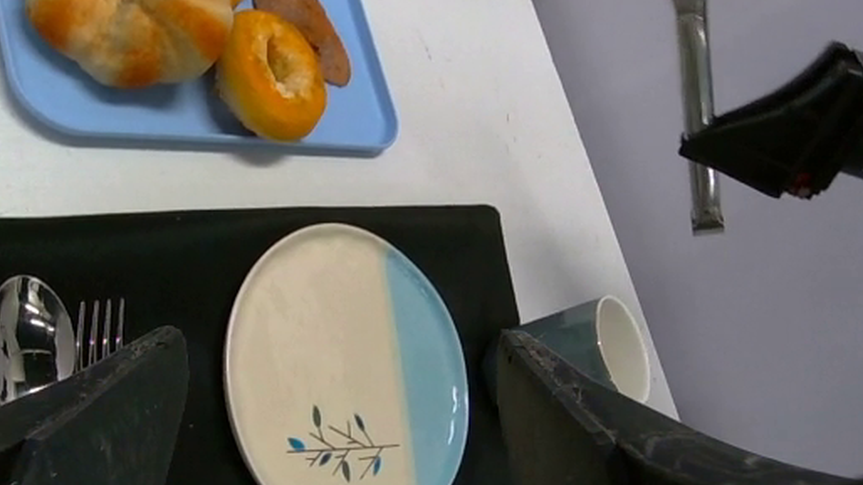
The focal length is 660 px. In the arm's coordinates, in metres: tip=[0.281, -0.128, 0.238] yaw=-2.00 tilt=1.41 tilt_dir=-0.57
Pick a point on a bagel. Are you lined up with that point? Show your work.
Bagel: at (271, 86)
Where the gripper would land, going straight down: (20, 469)
Error right in the picture ~ 0.081 m
Error up in the picture ~ 0.242 m
Picture right, in the arm's axes = (cos(yaw), sin(yaw)) = (cos(-2.00), sin(-2.00)) = (-0.416, -0.909)
Picture up, in the arm's axes = (-sin(yaw), cos(yaw)) = (0.909, -0.416)
Move = error right * picture right + error up * picture up = 0.081 * (-0.416, -0.909) + 0.242 * (0.909, -0.416) = (0.186, -0.174) m
Target = tip + move = (0.281, -0.128) + (0.186, -0.174) = (0.467, -0.302) m
Distance to move = sqrt(0.186**2 + (-0.174)**2) = 0.255 m
Lined up (within 0.02 m)? 0.255 >= 0.02, so no
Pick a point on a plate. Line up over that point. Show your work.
Plate: at (346, 376)
Where the gripper would land, going straight down: (20, 469)
Error right in the picture ~ 0.183 m
Error up in the picture ~ 0.081 m
Picture right, in the arm's axes = (cos(yaw), sin(yaw)) = (cos(-2.00), sin(-2.00)) = (-0.416, -0.909)
Picture up, in the arm's axes = (-sin(yaw), cos(yaw)) = (0.909, -0.416)
Move = error right * picture right + error up * picture up = 0.183 * (-0.416, -0.909) + 0.081 * (0.909, -0.416) = (-0.002, -0.200) m
Target = tip + move = (0.281, -0.128) + (-0.002, -0.200) = (0.279, -0.328) m
Distance to move = sqrt((-0.002)**2 + (-0.200)**2) = 0.200 m
Lined up before the move (within 0.02 m)? 0.200 >= 0.02, so no
